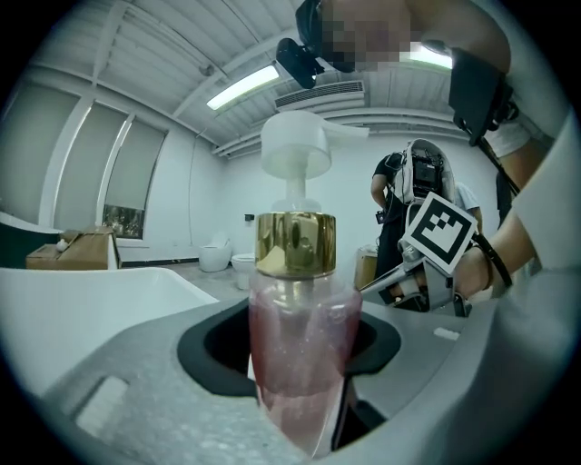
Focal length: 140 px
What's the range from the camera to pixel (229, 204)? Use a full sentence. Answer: From the lens, pixel (229, 204) is about 3.050m away.
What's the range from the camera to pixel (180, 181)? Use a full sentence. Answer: From the lens, pixel (180, 181) is about 2.323m away.
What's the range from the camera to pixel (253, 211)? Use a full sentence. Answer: From the lens, pixel (253, 211) is about 2.740m away.
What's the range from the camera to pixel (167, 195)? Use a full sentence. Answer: From the lens, pixel (167, 195) is about 2.129m away.
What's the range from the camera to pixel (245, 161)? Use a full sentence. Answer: From the lens, pixel (245, 161) is about 2.978m away.
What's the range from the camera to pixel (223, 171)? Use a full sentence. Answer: From the lens, pixel (223, 171) is about 3.250m away.
